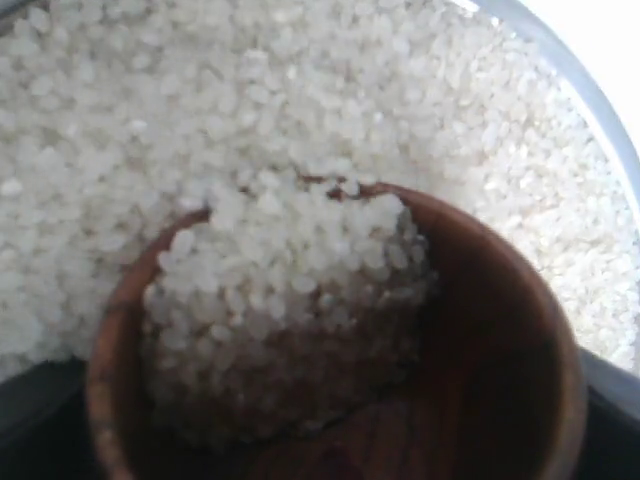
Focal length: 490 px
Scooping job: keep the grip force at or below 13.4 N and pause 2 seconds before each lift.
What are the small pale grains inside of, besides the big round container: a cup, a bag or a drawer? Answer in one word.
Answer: Cup
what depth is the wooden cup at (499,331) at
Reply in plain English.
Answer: From the viewpoint of this photo, the wooden cup at (499,331) is 0.088 m away.
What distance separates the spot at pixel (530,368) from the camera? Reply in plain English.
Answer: The camera sees the spot at pixel (530,368) at a depth of 0.080 m.
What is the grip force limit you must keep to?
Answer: 13.4 N at most
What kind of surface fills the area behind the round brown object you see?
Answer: A bed of white, rice-like grains
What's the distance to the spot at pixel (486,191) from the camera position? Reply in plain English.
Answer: The photo places the spot at pixel (486,191) at a depth of 0.133 m.
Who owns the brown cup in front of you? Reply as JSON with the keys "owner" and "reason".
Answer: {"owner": null, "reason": "The photo can't show who owns the cup, so I can't tell."}
